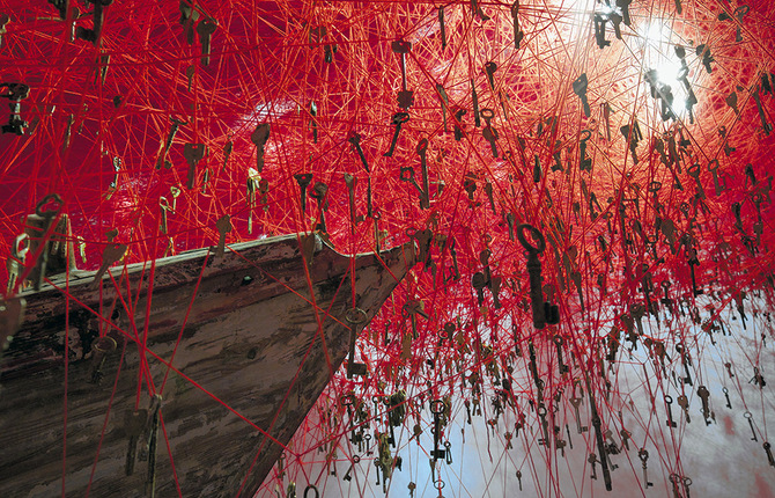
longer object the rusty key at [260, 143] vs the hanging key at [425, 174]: hanging key
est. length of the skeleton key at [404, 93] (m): 0.08
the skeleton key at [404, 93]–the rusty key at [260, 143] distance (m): 0.19
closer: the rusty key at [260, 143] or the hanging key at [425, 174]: rusty key
